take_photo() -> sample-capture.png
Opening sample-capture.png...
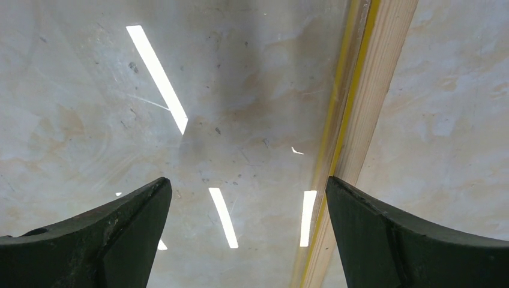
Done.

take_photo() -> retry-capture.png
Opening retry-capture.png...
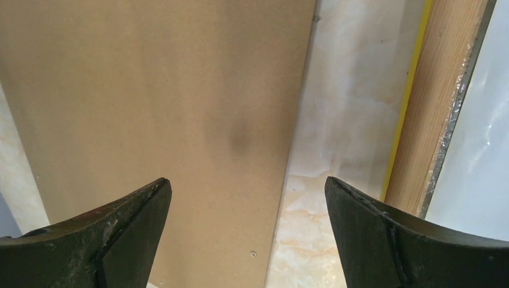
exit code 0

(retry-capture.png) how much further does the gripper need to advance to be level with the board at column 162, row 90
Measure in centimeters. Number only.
6.7
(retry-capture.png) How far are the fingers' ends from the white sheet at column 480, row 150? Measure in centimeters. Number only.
11.5
